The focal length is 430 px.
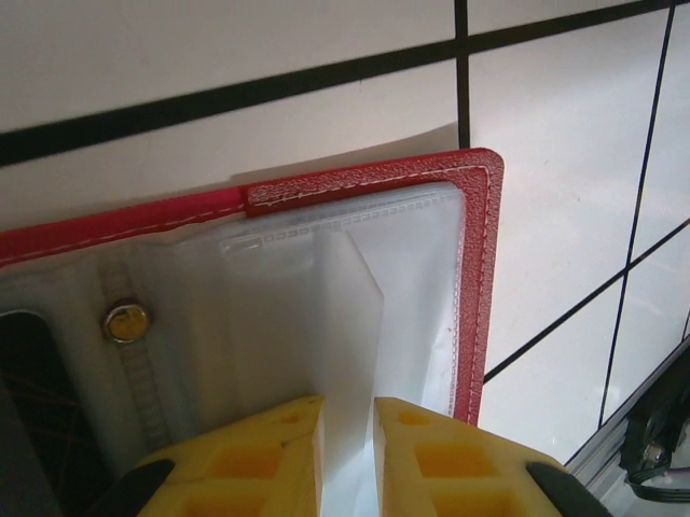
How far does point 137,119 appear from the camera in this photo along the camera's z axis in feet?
0.199

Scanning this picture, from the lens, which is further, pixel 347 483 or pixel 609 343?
pixel 609 343

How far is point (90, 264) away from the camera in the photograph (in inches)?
2.37

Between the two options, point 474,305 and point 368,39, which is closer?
point 368,39

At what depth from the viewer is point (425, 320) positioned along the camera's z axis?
103 millimetres

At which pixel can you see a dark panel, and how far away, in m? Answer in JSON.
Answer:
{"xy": [32, 409], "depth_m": 0.060}

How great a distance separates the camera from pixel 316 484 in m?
0.077

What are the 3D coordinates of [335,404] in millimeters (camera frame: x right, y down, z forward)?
(-2, 32, 94)

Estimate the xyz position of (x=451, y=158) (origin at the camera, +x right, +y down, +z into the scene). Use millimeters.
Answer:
(24, -22, 93)

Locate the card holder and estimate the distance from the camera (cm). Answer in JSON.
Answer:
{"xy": [477, 280], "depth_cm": 11.1}

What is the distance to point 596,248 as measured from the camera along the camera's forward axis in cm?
15.9

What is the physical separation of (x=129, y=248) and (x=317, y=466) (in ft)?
0.170

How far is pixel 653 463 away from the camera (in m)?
0.292

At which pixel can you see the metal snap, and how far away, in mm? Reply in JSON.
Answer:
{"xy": [127, 321], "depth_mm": 64}

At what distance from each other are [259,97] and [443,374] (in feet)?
0.277

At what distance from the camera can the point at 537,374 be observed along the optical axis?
16.3 cm

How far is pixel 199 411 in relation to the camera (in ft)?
0.250

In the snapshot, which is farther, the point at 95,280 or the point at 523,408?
the point at 523,408

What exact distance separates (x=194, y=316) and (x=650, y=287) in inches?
8.76
